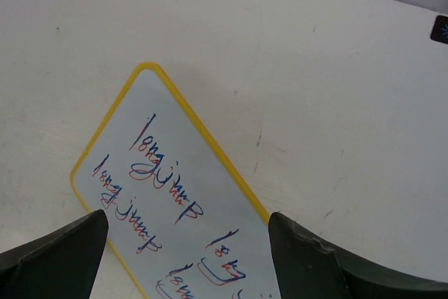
Q: answer left or right: which way must the yellow strip at (154,67) move to be horizontally centred in the image?
A: right
Q: Given the whiteboard at (188,237), is the yellow strip at (154,67) down or up from it in the picture?
A: up
